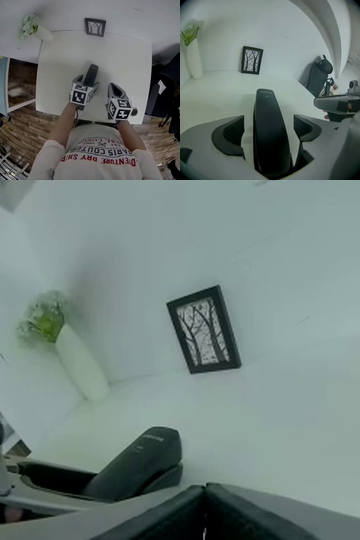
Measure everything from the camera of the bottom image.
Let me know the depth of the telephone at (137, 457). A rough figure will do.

19 centimetres.

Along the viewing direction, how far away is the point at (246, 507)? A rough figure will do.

7 centimetres.

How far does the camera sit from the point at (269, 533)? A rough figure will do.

5 centimetres.

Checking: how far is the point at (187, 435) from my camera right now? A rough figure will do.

29 centimetres.

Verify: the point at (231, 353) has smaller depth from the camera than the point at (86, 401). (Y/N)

Y.

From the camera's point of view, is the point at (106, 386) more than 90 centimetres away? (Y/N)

N.

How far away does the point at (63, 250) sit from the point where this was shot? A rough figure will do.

47 centimetres.

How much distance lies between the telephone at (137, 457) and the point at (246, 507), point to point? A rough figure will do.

14 centimetres.

